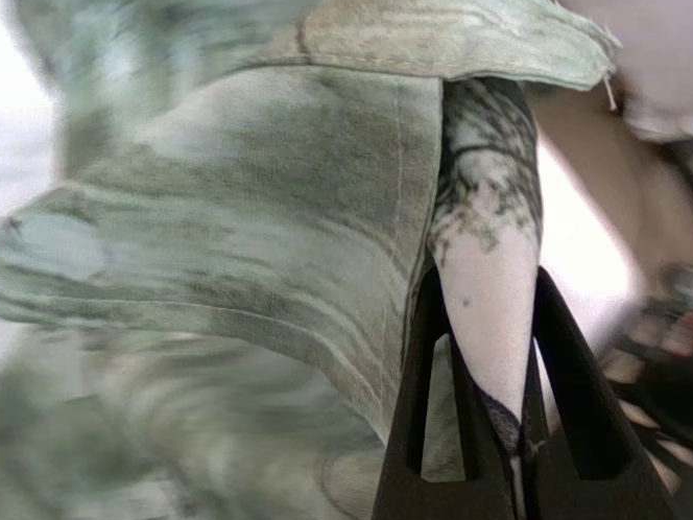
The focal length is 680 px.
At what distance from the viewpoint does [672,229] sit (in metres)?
1.454

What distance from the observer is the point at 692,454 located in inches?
20.73

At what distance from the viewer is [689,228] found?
1468mm

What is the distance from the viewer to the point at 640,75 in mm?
1063

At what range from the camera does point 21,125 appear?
18.65 inches

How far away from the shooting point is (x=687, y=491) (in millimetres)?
507

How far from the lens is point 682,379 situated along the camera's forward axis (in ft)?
1.631

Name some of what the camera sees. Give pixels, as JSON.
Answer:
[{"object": "shirt", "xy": [256, 195]}]
